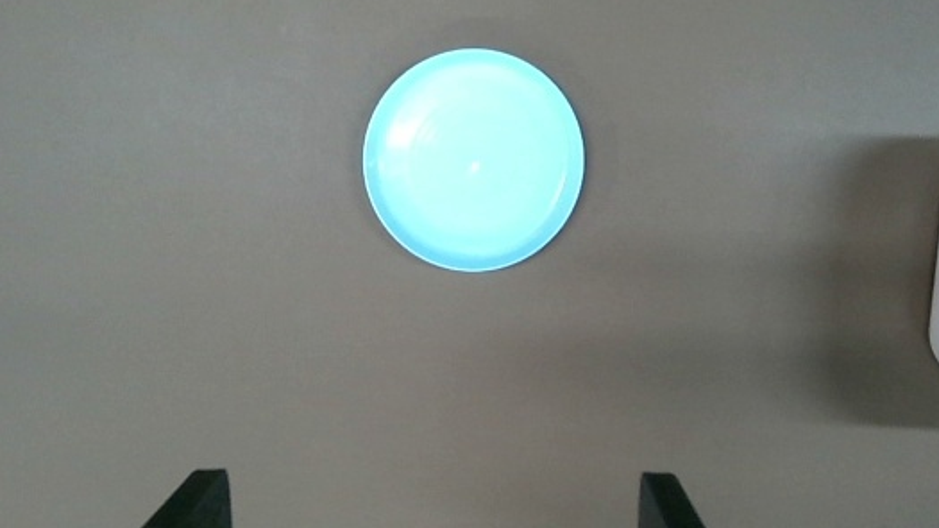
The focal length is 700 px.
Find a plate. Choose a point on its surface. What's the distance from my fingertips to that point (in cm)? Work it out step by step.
Where the fingertips would meet: pixel (434, 511), depth ≈ 16.4 cm
Plate: pixel (474, 142), depth ≈ 59.1 cm
Ahead = object depth - fingertip depth = 59.1 - 16.4 = 42.7 cm
Right of the fingertips ≈ 0.8 cm
Down from the fingertips ≈ -15.3 cm
Straight-line distance = √(ahead² + right² + down²) = √(42.7² + 0.8² + (-15.3)²) = 45.4 cm
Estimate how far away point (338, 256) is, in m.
0.612
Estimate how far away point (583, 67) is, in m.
0.593
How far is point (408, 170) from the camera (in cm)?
59.5
